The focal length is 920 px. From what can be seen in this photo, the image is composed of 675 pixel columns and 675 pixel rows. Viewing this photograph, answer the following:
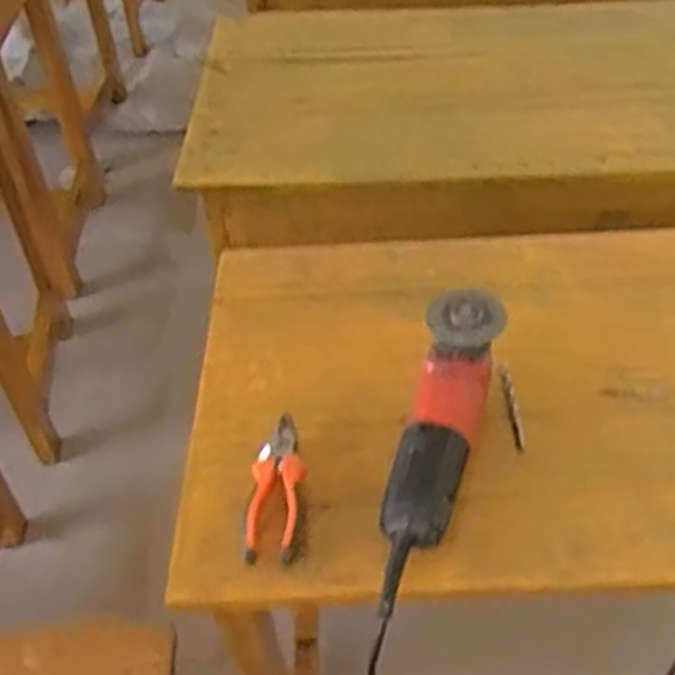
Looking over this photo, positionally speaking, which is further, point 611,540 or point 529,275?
point 529,275

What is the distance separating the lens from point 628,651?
4.969 ft

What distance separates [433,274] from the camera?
3.521 feet

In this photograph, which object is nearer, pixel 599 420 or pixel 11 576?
pixel 599 420

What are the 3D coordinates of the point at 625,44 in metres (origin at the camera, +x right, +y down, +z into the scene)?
(0.450, -0.458, 1.425)

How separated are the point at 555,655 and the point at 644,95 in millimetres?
903

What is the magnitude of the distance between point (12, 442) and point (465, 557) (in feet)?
3.94

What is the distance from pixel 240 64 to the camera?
1.42 m

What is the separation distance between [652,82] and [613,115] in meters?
0.11

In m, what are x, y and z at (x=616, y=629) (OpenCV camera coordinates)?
(0.468, 0.491, 1.511)

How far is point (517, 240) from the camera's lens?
1.11 metres

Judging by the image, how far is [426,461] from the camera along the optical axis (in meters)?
0.80

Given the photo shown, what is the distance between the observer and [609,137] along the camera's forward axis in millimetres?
1236

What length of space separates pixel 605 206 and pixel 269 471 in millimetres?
603

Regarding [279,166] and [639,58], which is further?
[639,58]

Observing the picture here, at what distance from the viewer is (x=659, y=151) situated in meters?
1.21

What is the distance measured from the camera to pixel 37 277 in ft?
6.19

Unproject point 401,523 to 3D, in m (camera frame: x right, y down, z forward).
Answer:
(0.055, 0.159, 0.776)

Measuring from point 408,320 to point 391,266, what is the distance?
0.08 meters

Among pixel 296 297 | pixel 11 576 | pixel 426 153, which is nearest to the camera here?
pixel 296 297

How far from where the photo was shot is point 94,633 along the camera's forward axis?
3.499 feet

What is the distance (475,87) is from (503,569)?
0.80 m

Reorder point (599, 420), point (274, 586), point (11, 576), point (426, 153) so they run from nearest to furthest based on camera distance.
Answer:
1. point (274, 586)
2. point (599, 420)
3. point (426, 153)
4. point (11, 576)
